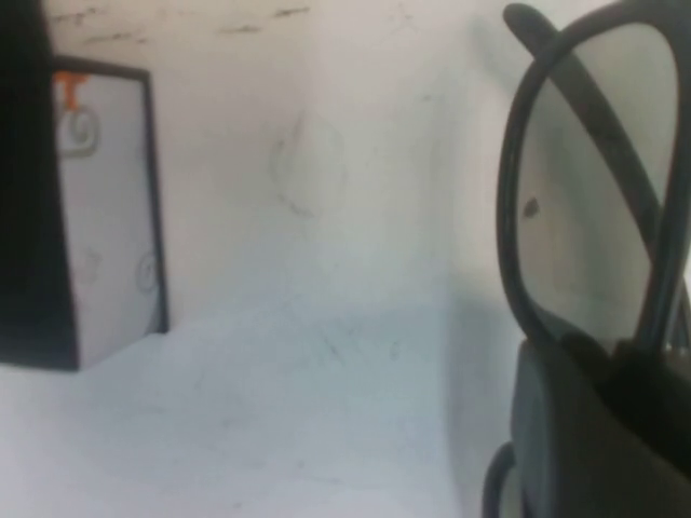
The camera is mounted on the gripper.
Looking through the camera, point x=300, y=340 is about 172 millimetres away.
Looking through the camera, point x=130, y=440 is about 194 millimetres away.
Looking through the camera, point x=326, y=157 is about 161 millimetres away.
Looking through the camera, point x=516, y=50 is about 144 millimetres away.
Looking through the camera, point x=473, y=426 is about 163 millimetres away.
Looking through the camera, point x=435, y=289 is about 159 millimetres away.
